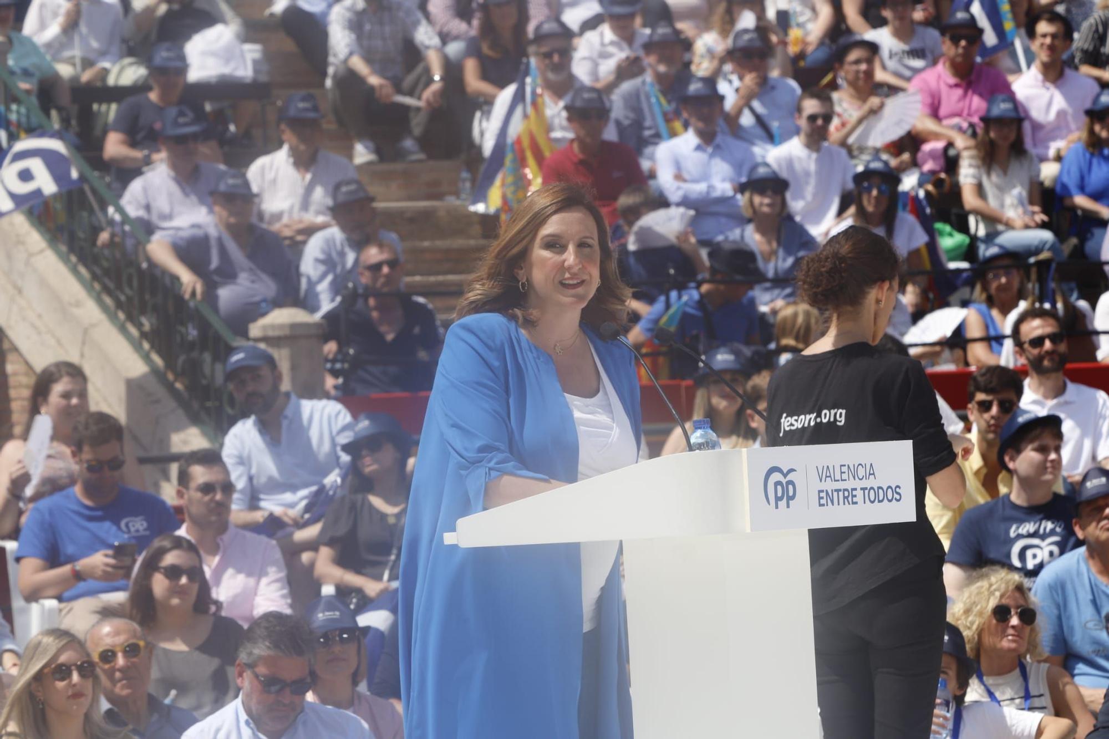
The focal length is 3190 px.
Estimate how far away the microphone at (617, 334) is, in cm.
762.5
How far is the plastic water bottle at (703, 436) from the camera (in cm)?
658.6
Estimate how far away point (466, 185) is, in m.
24.047
